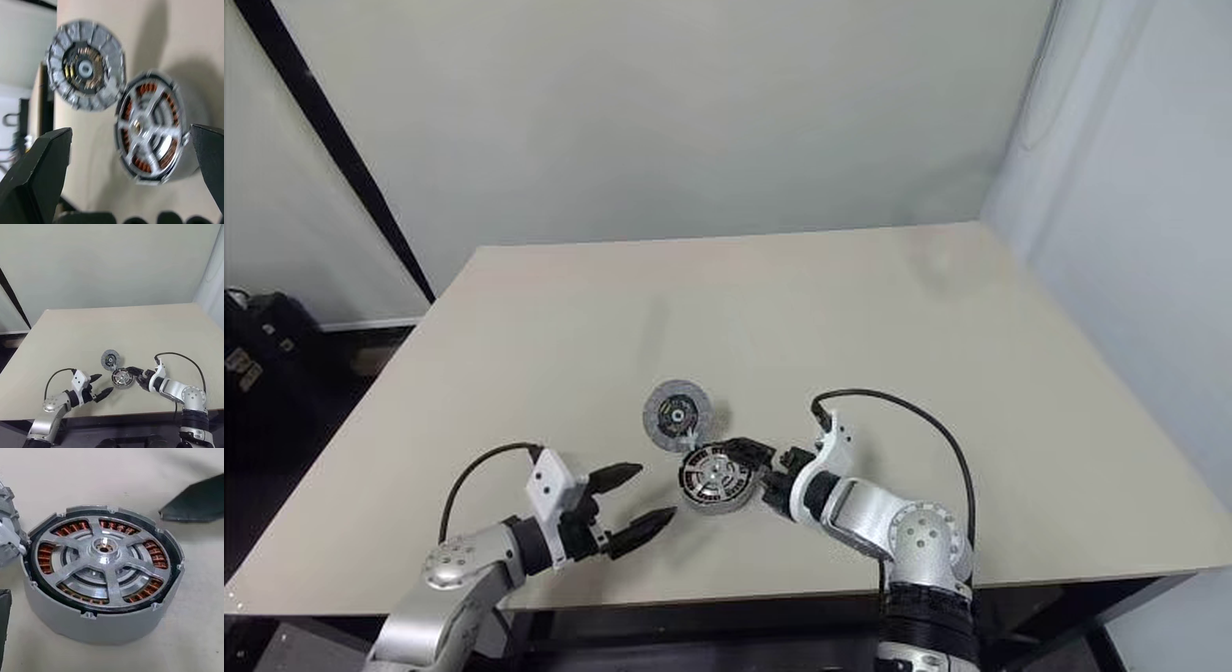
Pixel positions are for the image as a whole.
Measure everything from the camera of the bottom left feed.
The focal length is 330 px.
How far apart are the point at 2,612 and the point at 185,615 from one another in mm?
131

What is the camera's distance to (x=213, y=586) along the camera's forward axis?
0.715ft

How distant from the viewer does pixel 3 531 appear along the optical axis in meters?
0.172

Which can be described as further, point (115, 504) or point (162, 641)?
point (115, 504)

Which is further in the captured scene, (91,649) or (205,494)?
(205,494)

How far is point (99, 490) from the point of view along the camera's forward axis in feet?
0.917

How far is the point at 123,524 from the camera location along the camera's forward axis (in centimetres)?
20.9

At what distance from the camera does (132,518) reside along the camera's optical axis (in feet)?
0.695

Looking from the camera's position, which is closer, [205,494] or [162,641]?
[162,641]

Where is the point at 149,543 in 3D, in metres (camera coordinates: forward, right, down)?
(0.200, 0.022, -0.010)

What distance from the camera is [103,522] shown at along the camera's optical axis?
0.208m

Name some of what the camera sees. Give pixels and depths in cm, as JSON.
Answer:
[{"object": "spoked rotor", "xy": [101, 554], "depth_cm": 18.5}]

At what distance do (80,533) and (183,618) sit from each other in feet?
0.260

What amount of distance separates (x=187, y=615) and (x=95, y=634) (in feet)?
0.206

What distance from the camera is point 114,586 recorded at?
172 mm

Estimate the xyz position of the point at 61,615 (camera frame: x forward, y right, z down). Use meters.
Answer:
(0.161, -0.025, 0.027)

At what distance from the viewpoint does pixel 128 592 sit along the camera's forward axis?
0.172 metres

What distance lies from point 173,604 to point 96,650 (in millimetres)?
59
